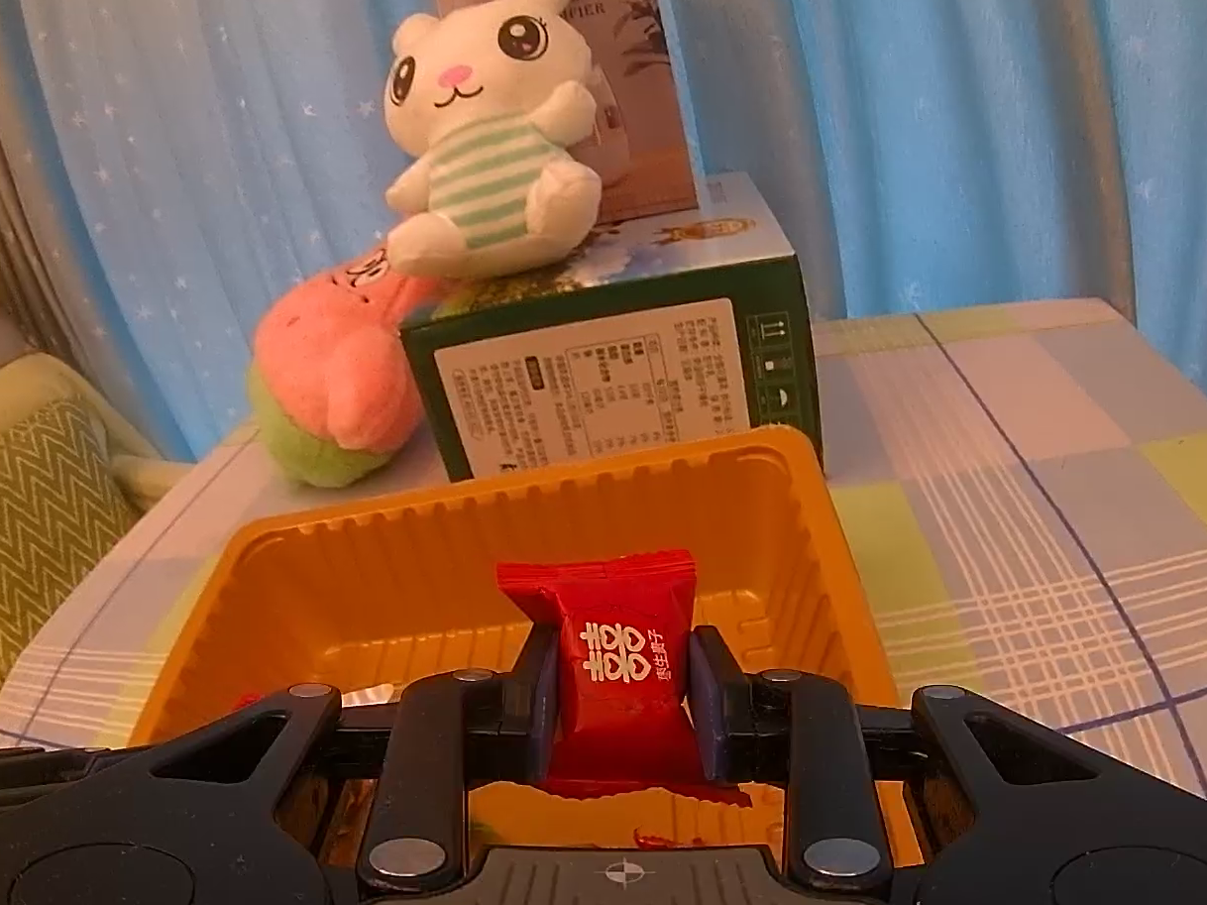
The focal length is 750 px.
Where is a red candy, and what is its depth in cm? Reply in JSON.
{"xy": [622, 614], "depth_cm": 13.6}
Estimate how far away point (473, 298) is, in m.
0.367
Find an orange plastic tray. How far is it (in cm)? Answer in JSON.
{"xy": [369, 592], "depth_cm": 33.2}
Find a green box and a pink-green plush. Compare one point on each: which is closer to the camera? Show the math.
Green box: pixel (672, 327), depth ≈ 35.0 cm
Pink-green plush: pixel (330, 386), depth ≈ 43.1 cm
Comparison: 35.0 < 43.1
Closer: green box
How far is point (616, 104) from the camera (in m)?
0.411
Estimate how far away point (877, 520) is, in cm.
35.3
